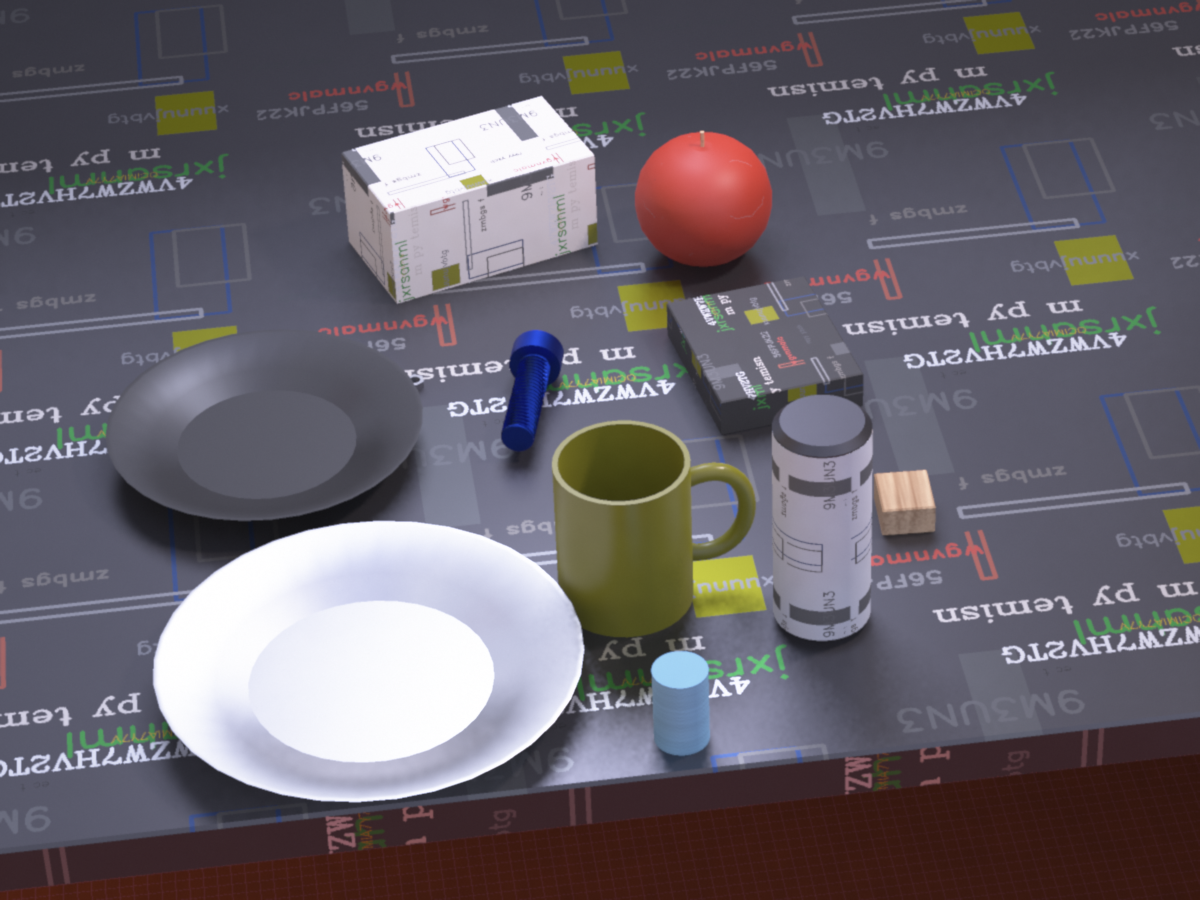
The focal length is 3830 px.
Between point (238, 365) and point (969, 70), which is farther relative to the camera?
point (969, 70)

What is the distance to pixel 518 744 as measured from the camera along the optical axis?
78.26 inches

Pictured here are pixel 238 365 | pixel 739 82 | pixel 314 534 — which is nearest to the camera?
pixel 314 534

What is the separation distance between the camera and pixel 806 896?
117.87 inches

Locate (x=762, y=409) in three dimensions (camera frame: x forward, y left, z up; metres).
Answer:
(2.223, -0.094, 0.024)

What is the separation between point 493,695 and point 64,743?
22.9cm

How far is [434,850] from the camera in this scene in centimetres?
305.0

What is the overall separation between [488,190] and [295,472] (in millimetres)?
235

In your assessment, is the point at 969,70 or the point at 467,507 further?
the point at 969,70

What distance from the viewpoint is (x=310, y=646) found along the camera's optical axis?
2.081 m

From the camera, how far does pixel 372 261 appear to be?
2364 millimetres

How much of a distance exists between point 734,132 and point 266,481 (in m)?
0.457

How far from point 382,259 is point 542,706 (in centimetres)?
42.6

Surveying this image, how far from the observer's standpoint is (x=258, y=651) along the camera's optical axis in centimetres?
207.9

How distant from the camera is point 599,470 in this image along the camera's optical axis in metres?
2.103

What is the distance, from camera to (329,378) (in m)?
2.268

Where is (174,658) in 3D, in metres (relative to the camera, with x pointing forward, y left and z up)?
(2.055, 0.228, -0.112)
